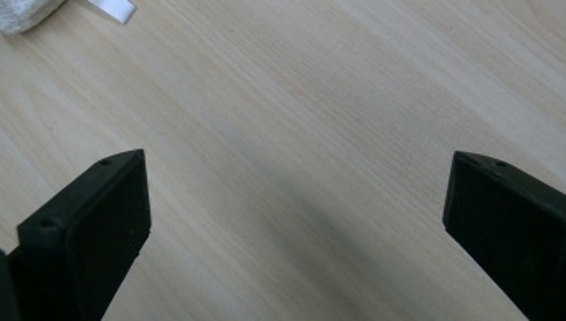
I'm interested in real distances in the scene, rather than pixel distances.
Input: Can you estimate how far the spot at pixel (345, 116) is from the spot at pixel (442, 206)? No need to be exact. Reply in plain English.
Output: About 2 in, straight-line.
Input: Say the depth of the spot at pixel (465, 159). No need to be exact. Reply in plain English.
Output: That's 4 in.
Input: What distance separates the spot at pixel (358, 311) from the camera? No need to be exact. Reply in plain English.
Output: Its depth is about 6 in.
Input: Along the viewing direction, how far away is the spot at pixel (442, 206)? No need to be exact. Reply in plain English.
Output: The spot at pixel (442, 206) sits about 6 in away.
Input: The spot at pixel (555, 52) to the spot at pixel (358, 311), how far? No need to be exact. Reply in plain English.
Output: roughly 5 in
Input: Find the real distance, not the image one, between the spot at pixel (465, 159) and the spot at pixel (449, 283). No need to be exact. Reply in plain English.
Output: The distance is about 3 in.
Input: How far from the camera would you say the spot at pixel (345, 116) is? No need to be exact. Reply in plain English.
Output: About 6 in.
